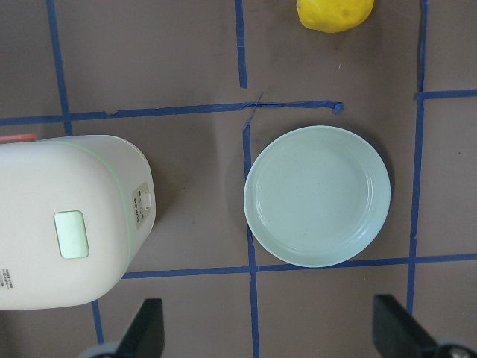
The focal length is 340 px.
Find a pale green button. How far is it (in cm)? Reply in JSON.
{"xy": [68, 221], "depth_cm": 30.8}
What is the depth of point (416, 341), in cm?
11.1
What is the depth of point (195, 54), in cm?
45.5
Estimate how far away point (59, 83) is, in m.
0.463
